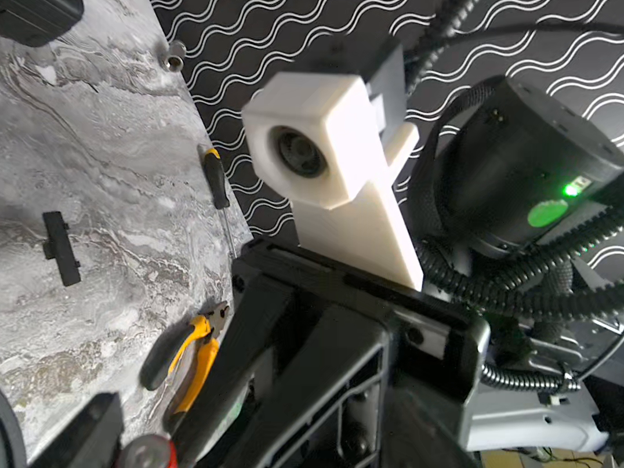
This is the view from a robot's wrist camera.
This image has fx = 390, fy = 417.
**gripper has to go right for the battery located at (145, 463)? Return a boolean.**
False

